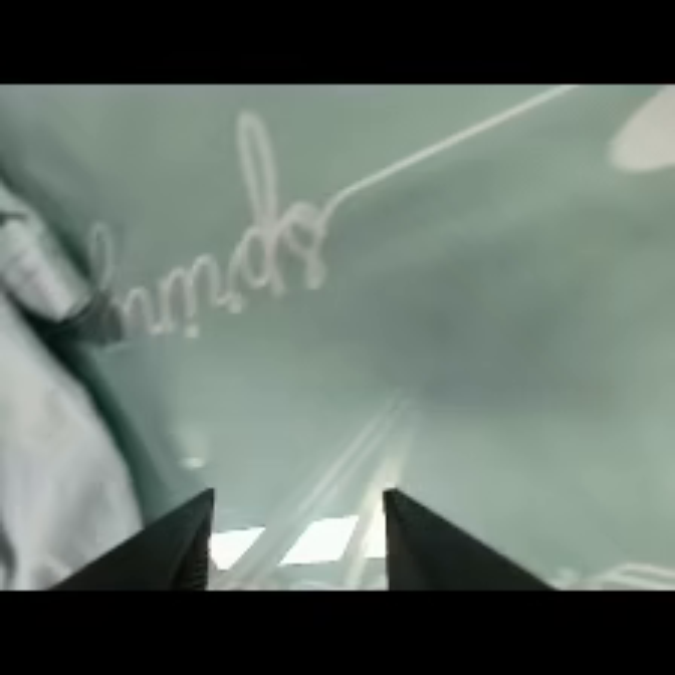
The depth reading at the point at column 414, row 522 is 16.9 centimetres.
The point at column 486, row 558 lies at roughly 14.5 centimetres from the camera.
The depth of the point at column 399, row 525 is 17.5 centimetres.
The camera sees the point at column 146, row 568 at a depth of 13.9 centimetres.
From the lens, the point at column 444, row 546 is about 15.3 centimetres away.
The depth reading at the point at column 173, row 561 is 14.6 centimetres.
